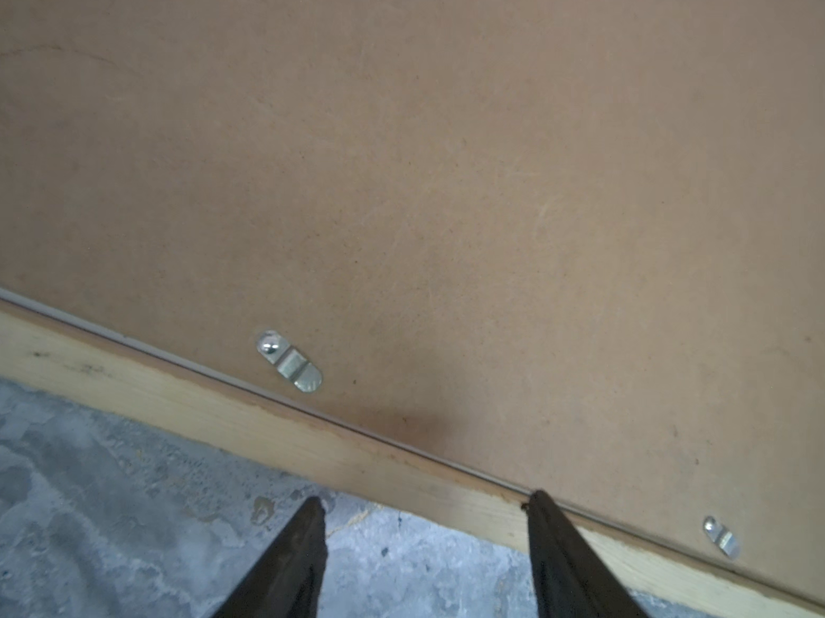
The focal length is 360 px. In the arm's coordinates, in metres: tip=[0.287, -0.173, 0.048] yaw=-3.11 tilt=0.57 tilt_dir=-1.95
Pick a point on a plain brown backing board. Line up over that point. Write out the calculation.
Plain brown backing board: at (578, 214)
Spot straight below the gripper: (406, 485)
Error right in the image ≈ 0.069 m
Error up in the image ≈ 0.088 m
Image right, in the arm's axes = (cos(yaw), sin(yaw)) = (cos(-3.11), sin(-3.11)) = (-1.000, -0.032)
Image up, in the arm's axes = (-sin(yaw), cos(yaw)) = (0.032, -1.000)
Move = error right · image right + error up · image up = 0.069 · (-1.000, -0.032) + 0.088 · (0.032, -1.000) = (-0.066, -0.090) m
New position = tip + move = (0.287, -0.173) + (-0.066, -0.090) = (0.221, -0.263) m
Distance to move = √((-0.066)² + (-0.090)²) = 0.112 m
Lined up to begin with (within 0.02 m)? 0.112 ≥ 0.02, so no
